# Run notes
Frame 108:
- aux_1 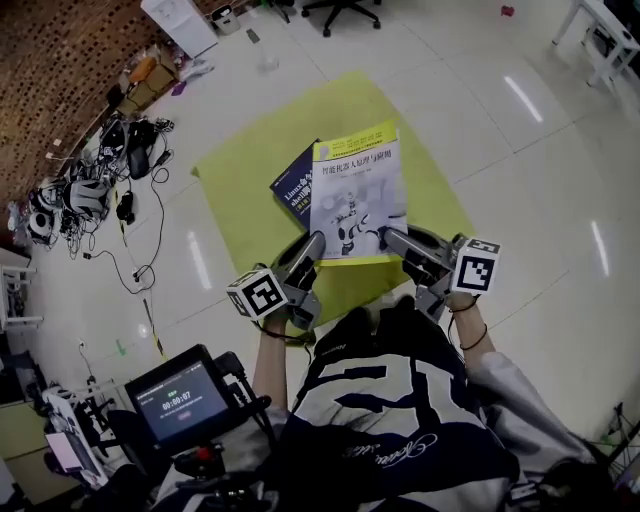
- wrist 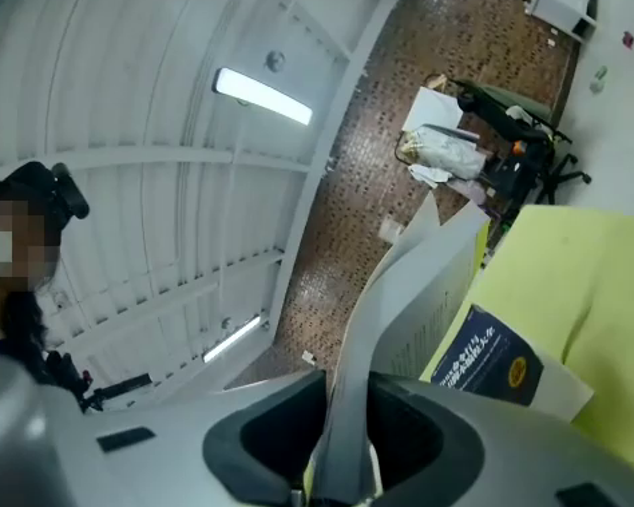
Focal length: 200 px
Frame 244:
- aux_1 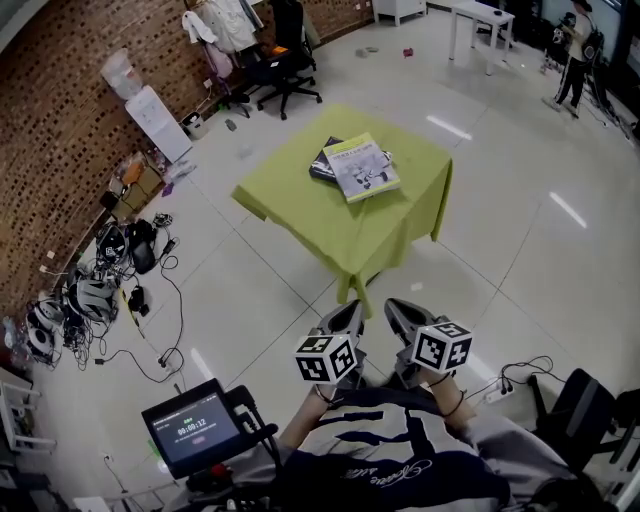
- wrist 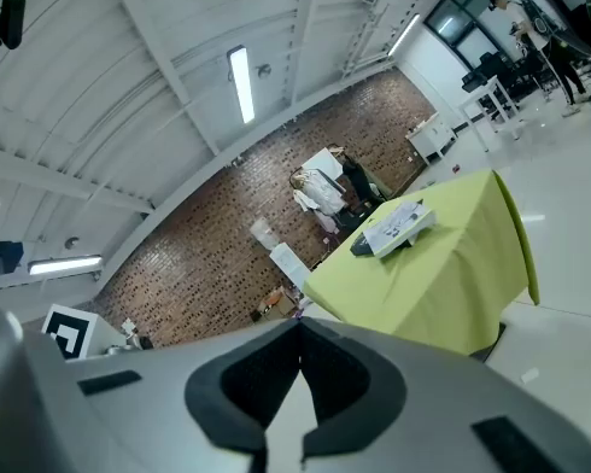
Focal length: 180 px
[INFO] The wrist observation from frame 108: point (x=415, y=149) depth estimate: 1.82 m
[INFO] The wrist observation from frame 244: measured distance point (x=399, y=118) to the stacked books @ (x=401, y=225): 4.43 m
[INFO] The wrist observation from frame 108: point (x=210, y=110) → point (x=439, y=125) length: 2.15 m
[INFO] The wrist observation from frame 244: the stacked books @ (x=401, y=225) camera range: 0.48 m
